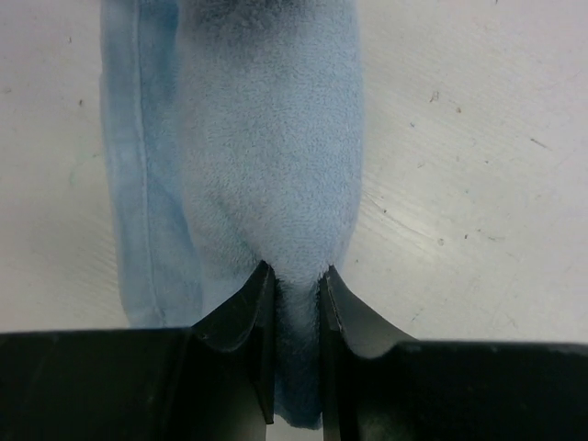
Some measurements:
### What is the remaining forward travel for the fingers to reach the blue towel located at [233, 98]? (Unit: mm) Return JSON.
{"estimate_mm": 56}

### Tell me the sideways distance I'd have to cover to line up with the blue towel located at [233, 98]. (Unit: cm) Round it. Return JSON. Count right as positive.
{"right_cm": -3}

